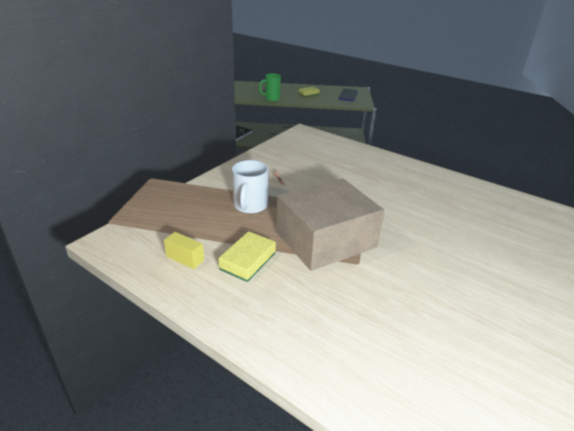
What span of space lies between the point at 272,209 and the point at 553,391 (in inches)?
24.15

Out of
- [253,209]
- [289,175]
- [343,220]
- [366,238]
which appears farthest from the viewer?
[289,175]

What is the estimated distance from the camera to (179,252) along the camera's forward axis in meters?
0.83

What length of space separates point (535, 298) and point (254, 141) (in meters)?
1.66

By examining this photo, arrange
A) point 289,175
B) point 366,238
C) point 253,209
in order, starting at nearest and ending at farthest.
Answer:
point 366,238, point 253,209, point 289,175

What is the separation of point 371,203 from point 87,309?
97.1 centimetres

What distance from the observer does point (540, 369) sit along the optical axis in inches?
26.67

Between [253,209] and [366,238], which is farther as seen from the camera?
[253,209]

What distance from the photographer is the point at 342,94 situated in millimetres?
2181

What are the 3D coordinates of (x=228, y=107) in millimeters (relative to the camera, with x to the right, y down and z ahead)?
(-206, -381, 1556)

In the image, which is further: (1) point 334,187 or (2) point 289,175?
(2) point 289,175

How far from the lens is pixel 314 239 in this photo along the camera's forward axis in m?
0.80

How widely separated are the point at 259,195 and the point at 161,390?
3.237 feet

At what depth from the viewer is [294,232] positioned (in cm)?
85.8

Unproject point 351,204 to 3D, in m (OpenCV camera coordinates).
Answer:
(0.125, -0.021, 0.864)

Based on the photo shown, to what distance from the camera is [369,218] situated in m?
0.84

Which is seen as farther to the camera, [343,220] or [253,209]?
[253,209]

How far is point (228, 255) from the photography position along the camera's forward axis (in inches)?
32.35

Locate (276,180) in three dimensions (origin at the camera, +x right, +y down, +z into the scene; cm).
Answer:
(-2.7, -8.8, 111.9)

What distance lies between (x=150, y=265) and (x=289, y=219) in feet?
0.92

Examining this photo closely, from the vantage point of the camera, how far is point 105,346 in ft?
4.85

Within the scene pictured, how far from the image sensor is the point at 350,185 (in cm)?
92.4

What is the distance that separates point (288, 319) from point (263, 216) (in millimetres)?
304
